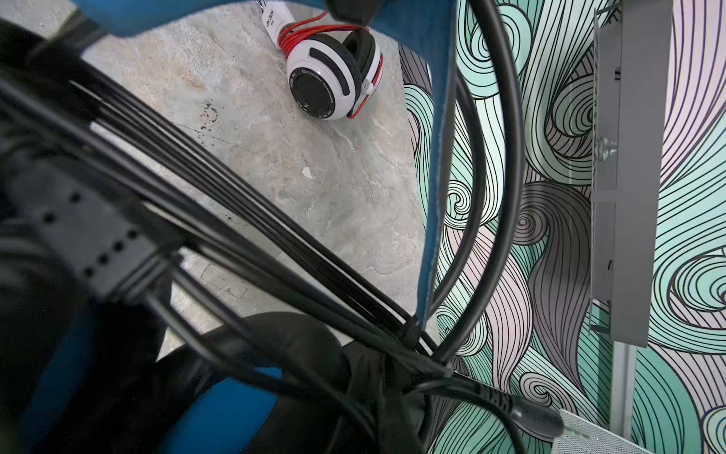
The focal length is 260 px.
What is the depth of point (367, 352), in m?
0.095
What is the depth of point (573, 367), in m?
0.540
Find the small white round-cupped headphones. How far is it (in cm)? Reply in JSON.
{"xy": [334, 71], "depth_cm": 31.4}
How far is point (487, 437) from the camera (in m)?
0.596
